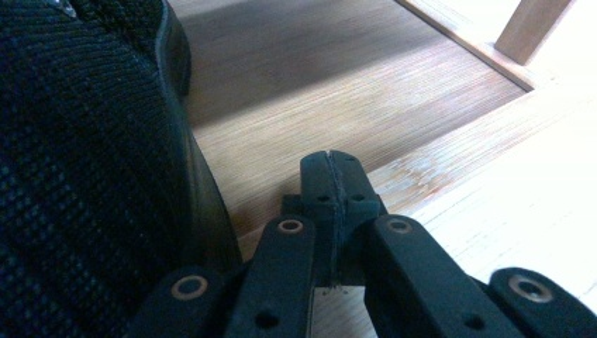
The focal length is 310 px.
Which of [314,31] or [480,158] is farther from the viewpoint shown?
[314,31]

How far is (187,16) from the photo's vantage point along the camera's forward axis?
190mm

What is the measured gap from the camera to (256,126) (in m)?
0.14

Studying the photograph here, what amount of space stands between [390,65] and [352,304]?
0.422 feet

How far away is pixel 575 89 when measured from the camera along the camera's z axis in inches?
5.87

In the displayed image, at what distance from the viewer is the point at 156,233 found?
0.243ft

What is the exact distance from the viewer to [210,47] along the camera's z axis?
0.17 metres

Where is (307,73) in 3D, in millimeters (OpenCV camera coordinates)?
(6, -50, 161)

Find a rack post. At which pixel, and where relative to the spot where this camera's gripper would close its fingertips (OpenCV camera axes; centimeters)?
(530, 28), offset (10.4, -7.5, 3.6)

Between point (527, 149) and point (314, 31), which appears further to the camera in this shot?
point (314, 31)

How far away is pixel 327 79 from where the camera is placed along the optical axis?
15.8cm

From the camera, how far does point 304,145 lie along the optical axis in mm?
133

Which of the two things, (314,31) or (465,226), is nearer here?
(465,226)

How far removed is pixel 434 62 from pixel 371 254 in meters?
0.14

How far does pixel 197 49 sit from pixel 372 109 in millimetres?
103

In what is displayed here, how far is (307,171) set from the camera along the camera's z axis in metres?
0.09

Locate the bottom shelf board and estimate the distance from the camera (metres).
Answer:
[338, 92], 0.153 metres

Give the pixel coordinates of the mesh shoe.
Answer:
(86, 157)

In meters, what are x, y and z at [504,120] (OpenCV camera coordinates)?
(0.095, -0.022, 0.138)

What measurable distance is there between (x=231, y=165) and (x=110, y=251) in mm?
61
